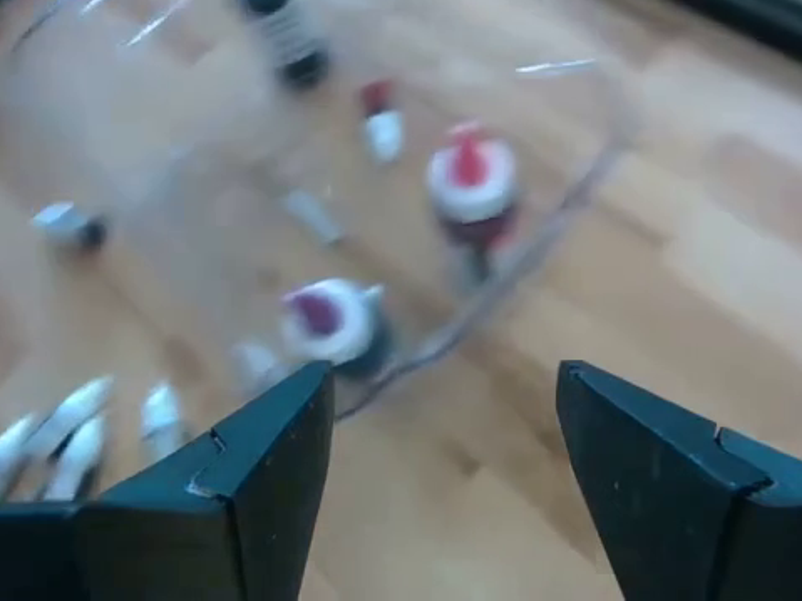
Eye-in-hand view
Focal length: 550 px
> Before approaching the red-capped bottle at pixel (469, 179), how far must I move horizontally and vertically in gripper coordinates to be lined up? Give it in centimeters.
1.0 centimeters to the right; 2.9 centimeters up
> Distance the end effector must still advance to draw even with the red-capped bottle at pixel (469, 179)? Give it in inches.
3.5 inches
